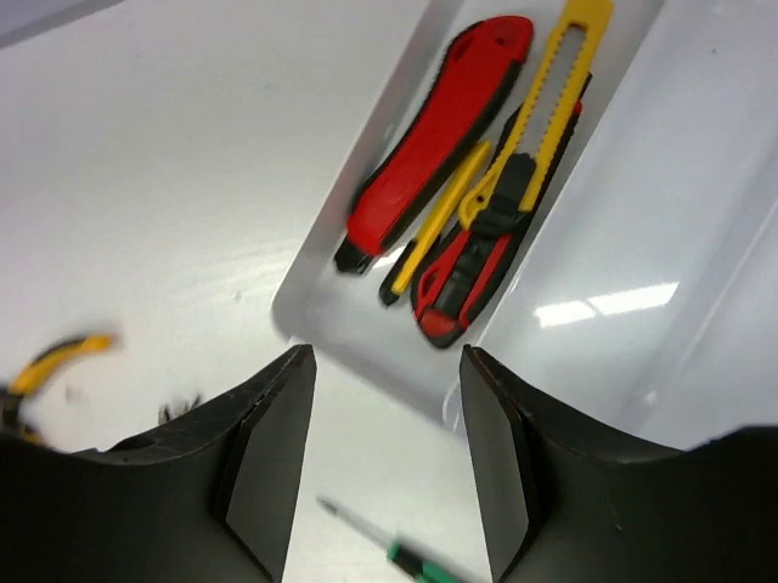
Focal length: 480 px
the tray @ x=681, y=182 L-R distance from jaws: Right 14.5 cm.
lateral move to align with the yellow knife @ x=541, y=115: Right 7.5 cm.
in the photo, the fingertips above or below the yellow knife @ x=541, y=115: Below.
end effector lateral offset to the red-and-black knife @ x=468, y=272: Right 4.1 cm.
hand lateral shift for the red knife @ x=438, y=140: Right 2.6 cm.
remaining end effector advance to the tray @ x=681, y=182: 11.2 cm.
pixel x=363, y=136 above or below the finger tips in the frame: Above.
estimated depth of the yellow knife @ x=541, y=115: 23.1 cm.
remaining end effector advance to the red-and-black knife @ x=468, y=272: 8.3 cm.
